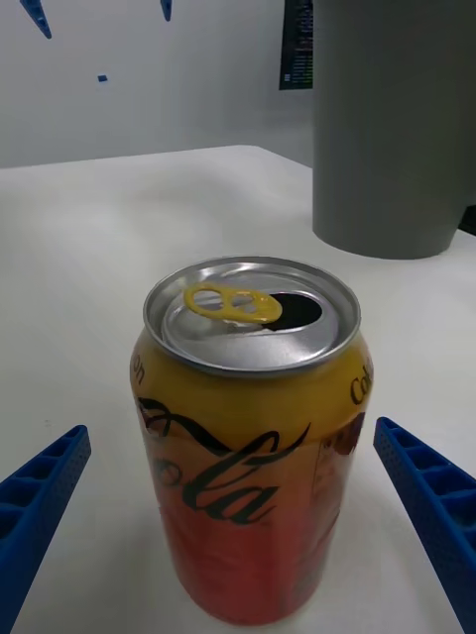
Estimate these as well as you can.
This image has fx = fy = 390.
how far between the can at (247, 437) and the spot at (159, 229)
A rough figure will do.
436 millimetres
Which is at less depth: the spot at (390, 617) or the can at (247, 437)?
the can at (247, 437)
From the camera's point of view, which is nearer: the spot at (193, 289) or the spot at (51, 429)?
the spot at (193, 289)
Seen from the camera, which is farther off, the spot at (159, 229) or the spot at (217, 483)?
the spot at (159, 229)
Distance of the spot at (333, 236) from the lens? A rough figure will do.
426 millimetres
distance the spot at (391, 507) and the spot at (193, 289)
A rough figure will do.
148 millimetres
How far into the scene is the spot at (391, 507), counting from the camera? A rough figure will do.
180 millimetres
